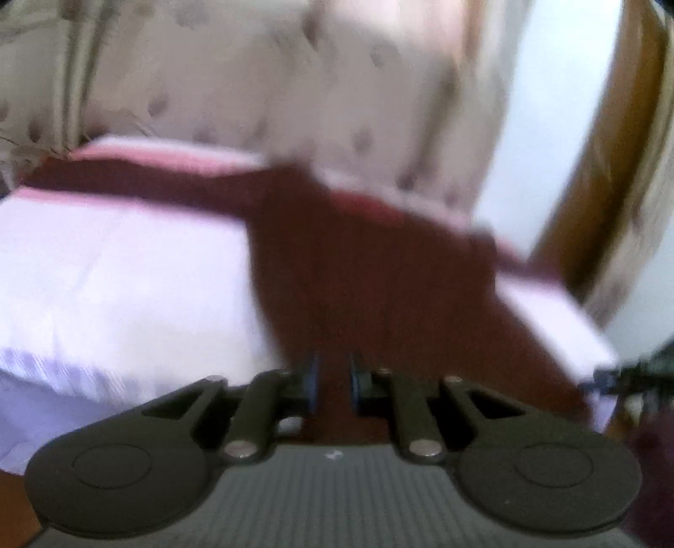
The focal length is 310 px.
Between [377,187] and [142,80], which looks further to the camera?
[377,187]

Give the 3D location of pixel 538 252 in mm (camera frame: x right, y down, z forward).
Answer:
(803, -103, 1037)

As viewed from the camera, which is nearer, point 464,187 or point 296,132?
point 296,132

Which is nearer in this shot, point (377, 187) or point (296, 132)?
point (296, 132)

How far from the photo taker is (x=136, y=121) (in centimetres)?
55.4

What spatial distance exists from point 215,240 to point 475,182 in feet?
2.565

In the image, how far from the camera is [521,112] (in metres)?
0.722

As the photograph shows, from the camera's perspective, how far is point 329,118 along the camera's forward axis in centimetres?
66.9

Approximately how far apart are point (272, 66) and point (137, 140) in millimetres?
357

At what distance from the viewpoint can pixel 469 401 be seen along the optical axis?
0.075 meters

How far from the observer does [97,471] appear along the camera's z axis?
41mm

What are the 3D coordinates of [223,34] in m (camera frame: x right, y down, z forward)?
(-0.243, -0.534, 0.499)

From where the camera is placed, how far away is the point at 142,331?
0.683ft

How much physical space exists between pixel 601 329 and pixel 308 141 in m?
1.617

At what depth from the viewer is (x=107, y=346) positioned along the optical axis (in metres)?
0.183

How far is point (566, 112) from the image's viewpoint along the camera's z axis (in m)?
0.731

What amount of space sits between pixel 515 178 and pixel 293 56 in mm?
747

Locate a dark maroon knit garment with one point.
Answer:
[370, 269]
